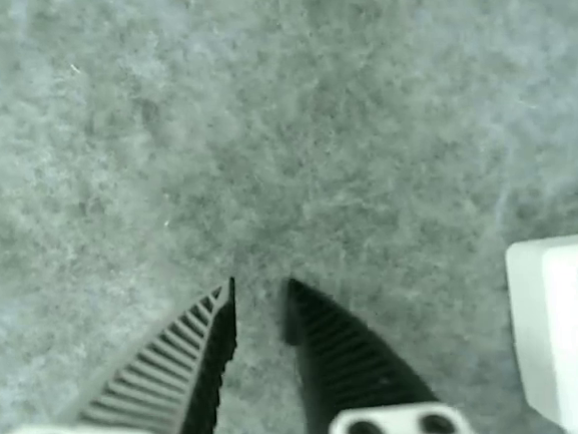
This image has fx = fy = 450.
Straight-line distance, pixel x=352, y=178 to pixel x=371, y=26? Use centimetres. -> 3.8 centimetres
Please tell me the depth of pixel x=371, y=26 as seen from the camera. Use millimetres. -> 112 millimetres
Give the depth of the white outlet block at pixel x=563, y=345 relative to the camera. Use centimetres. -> 11.0 centimetres
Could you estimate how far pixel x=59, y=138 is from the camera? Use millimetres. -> 113 millimetres
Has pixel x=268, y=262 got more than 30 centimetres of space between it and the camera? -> no
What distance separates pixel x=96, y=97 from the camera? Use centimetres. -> 11.2 centimetres
